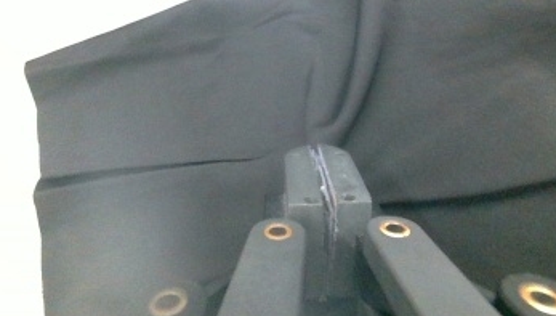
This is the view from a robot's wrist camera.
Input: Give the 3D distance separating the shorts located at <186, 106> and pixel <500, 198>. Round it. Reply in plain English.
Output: The vector from the shorts located at <186, 106> to pixel <500, 198> has a length of 12 centimetres.
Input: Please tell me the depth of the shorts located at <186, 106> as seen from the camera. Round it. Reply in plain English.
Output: Measured from the camera, the shorts located at <186, 106> is 15 centimetres away.
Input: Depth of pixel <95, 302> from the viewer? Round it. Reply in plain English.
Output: Pixel <95, 302> is at a depth of 11 centimetres.
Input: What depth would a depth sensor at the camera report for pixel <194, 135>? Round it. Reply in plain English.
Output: Pixel <194, 135> sits 14 centimetres from the camera.
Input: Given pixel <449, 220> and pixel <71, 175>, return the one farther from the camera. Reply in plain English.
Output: Between pixel <71, 175> and pixel <449, 220>, the one that lies farther from the camera is pixel <71, 175>.
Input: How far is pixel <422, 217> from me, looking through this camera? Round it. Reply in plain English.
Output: The camera sees pixel <422, 217> at a depth of 11 centimetres.
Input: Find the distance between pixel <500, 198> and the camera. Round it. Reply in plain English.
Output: Pixel <500, 198> sits 11 centimetres from the camera.
